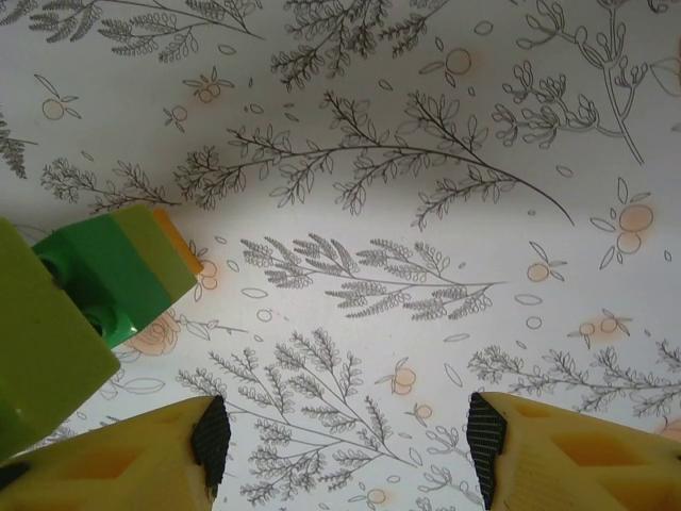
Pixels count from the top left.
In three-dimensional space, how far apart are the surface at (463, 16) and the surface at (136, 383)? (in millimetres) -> 211 millimetres
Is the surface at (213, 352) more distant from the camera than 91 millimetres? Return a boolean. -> true
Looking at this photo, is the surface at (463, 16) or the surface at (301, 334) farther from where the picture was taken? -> the surface at (301, 334)
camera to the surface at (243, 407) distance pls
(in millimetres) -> 198 millimetres
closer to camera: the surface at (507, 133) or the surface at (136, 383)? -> the surface at (507, 133)
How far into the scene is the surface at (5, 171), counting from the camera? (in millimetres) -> 173 millimetres
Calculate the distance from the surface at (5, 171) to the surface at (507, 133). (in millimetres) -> 206 millimetres
